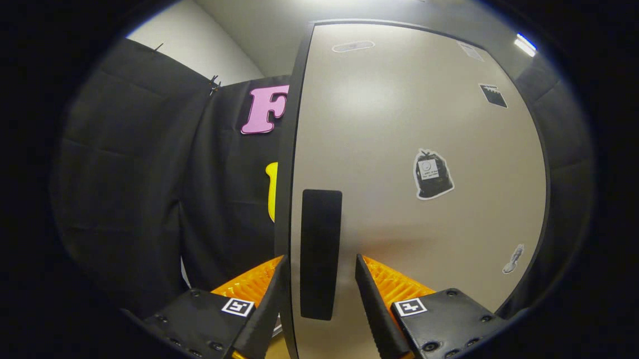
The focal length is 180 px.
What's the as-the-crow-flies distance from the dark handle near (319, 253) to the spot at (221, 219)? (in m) 0.591
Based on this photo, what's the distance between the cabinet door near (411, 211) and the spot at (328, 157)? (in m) 0.097
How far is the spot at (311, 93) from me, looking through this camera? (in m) 0.182
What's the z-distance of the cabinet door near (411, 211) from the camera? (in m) 0.145
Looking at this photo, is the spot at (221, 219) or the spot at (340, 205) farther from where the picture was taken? spot at (221, 219)
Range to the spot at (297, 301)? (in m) 0.139
